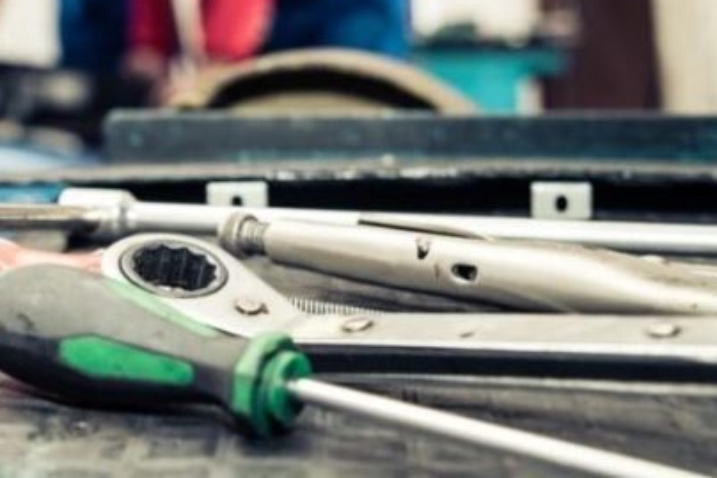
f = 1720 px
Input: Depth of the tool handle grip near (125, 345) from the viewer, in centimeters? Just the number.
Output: 45.1
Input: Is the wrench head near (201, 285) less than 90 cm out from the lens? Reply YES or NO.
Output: YES
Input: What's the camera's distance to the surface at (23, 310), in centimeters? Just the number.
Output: 46.8
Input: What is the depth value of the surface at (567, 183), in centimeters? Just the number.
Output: 65.5
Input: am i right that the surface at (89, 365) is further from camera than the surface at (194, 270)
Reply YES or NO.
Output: NO
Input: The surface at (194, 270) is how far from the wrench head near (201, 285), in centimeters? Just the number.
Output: 0.7
